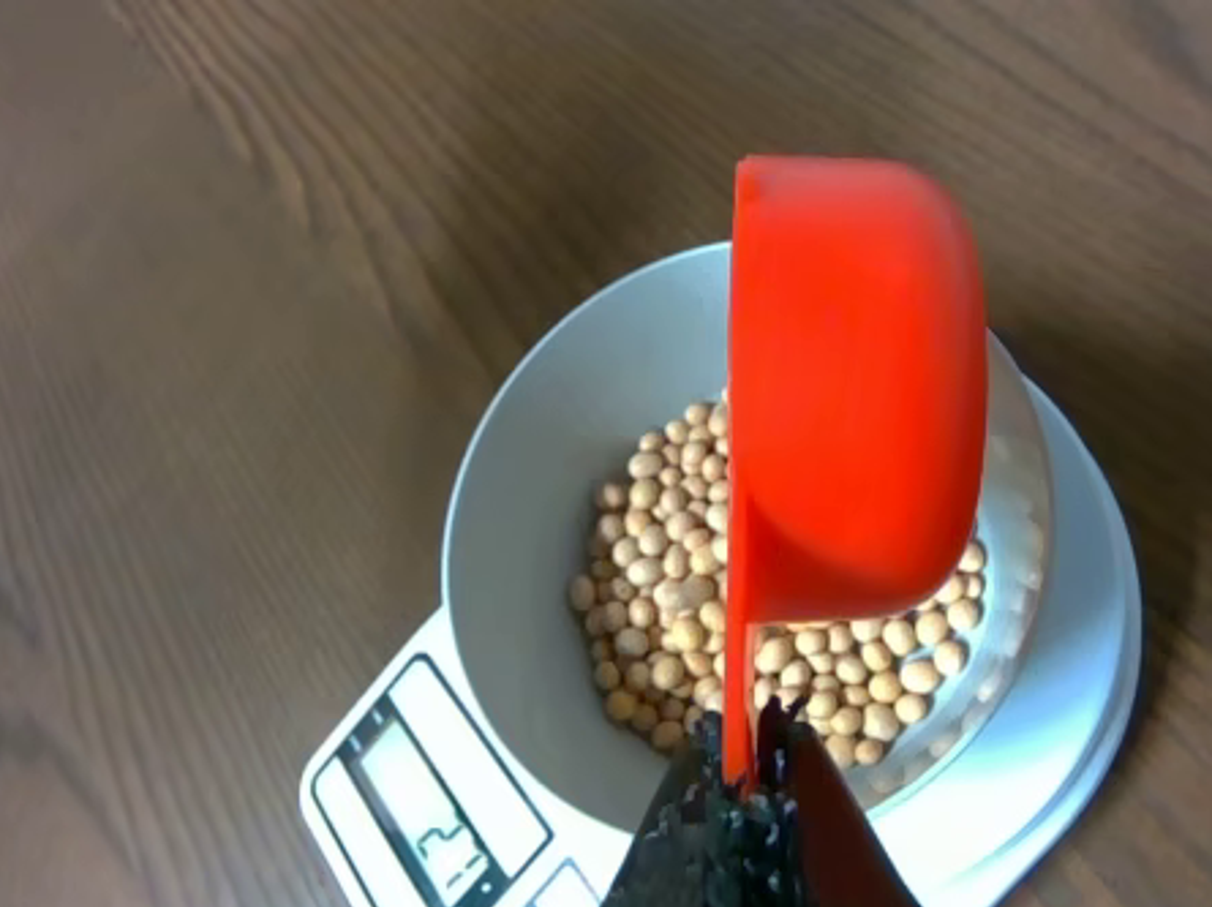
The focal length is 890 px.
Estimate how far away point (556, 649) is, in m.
0.197
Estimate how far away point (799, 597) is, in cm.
9.9
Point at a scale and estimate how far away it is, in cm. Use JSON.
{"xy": [475, 867], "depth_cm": 22.8}
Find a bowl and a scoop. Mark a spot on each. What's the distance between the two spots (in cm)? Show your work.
Bowl: pixel (627, 363), depth ≈ 20.5 cm
Scoop: pixel (856, 317), depth ≈ 9.4 cm
Offset across the image ≈ 3.8 cm
Depth offset = 20.5 - 9.4 = 11.1 cm
Straight-line distance = sqrt(offset across the image^2 + depth offset^2) = sqrt(3.8^2 + 11.1^2) = 11.7 cm
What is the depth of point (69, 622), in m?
0.333
